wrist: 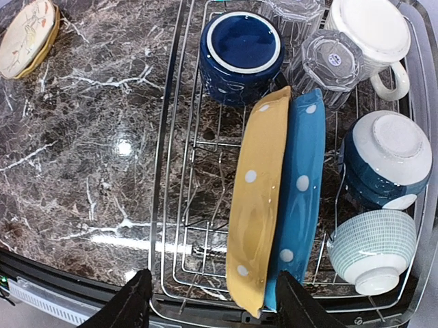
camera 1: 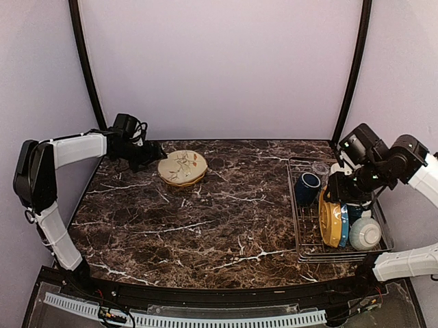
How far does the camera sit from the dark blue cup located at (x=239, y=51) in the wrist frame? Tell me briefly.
About 19.7 cm.
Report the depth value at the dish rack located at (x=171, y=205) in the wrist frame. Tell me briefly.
Approximately 31.8 cm.
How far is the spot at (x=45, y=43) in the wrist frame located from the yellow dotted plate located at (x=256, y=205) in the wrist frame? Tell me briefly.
Straight line: 49.0 cm.
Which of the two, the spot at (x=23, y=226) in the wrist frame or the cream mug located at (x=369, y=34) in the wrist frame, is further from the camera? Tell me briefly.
Probably the spot at (x=23, y=226) in the wrist frame.
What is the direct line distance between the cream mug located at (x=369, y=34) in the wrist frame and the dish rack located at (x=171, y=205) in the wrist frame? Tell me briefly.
Approximately 32.2 cm.
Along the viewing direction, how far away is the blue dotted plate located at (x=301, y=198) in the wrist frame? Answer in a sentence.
The blue dotted plate located at (x=301, y=198) in the wrist frame sits about 10.7 cm away.
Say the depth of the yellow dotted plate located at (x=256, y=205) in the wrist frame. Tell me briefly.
11.1 cm or so.
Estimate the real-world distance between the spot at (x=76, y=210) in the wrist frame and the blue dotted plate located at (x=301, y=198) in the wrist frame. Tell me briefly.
~36.3 cm
